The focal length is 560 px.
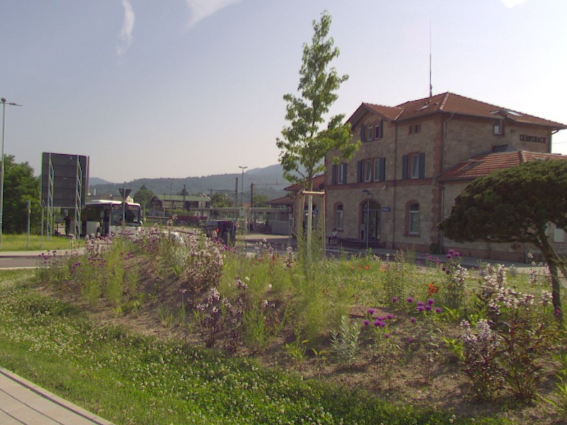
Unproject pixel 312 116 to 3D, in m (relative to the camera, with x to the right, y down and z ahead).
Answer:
(0.75, -2.47, 14.79)

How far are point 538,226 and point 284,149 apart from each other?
8.76m

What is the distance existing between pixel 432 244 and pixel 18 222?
32.5m

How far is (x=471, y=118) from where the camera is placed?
35.7 metres

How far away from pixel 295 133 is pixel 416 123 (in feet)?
80.7

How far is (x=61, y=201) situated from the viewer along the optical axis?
3716 cm

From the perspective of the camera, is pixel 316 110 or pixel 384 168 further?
pixel 384 168

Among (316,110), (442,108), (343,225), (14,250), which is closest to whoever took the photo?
(316,110)

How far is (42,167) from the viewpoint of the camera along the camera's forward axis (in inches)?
1431

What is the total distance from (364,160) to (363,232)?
529cm

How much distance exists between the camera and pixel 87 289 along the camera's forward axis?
10.1 meters

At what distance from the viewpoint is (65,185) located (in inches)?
1472

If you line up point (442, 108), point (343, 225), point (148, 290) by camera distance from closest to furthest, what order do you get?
point (148, 290) → point (442, 108) → point (343, 225)

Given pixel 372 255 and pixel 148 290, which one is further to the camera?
pixel 372 255

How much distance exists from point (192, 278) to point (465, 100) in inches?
1454

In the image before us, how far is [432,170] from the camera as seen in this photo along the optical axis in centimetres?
3609

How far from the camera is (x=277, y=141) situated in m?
15.2

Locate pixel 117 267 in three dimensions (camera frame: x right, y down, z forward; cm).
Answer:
(-308, 99, 1016)

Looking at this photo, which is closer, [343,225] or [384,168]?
[384,168]

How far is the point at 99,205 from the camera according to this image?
4437 cm

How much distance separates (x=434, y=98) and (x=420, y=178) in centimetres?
863

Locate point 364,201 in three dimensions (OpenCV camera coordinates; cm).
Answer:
(592, -85, 4223)

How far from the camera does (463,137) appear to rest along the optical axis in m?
36.4
